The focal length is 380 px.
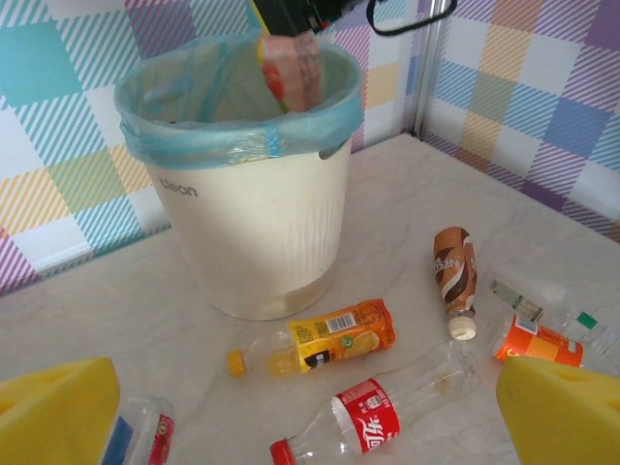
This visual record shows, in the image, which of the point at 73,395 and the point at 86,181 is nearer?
the point at 73,395

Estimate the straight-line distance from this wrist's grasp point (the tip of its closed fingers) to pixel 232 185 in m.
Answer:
0.28

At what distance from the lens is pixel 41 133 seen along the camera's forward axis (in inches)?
20.40

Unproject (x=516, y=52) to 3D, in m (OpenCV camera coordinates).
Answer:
(0.399, -0.340, 0.708)

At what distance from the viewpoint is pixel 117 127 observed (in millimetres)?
570

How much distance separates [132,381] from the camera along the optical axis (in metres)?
0.47

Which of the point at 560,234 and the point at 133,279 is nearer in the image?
the point at 133,279

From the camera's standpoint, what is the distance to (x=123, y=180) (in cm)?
62.1

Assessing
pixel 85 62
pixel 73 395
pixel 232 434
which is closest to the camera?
pixel 73 395

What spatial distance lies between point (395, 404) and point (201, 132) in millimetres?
353

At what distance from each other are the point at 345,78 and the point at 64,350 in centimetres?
50.3

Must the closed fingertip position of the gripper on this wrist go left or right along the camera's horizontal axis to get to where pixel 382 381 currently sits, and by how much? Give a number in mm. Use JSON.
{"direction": "right", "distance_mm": 83}

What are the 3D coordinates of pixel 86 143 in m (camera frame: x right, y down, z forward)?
(-0.323, -0.133, 0.559)

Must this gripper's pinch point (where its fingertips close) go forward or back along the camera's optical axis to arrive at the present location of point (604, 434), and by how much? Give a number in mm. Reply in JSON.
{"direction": "back", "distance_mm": 31}

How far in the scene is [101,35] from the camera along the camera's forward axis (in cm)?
49.7

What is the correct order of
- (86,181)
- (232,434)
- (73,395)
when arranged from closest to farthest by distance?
(73,395) → (232,434) → (86,181)

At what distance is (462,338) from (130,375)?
0.43m

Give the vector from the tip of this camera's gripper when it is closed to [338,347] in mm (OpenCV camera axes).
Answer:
(39, 97, 352)

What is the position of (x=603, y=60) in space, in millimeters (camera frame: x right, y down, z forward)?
(480, -278, 606)

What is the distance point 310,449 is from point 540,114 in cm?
70.9

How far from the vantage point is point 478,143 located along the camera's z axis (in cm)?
85.3

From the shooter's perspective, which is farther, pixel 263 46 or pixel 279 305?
pixel 279 305

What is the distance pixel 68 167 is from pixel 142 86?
21.2 cm

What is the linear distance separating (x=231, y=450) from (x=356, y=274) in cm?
29.7

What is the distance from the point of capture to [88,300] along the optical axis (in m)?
0.57

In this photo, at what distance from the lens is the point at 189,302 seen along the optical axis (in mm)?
560

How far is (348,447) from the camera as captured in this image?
0.38 metres
